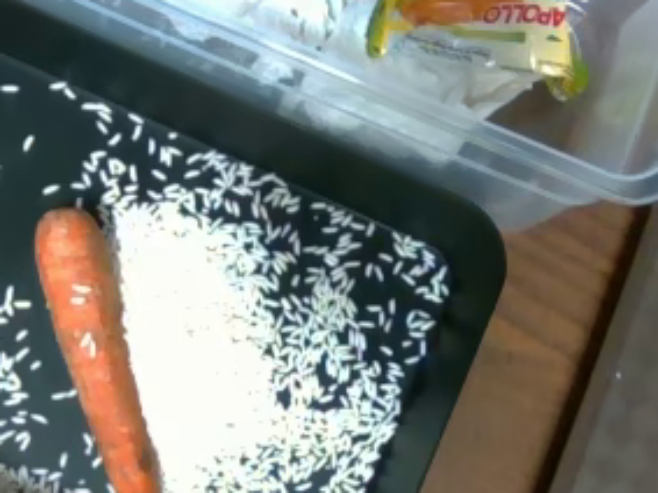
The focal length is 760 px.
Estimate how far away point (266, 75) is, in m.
0.26
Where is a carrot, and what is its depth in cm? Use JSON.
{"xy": [70, 247], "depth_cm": 28.5}
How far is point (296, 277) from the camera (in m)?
0.32
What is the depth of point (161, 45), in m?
0.27
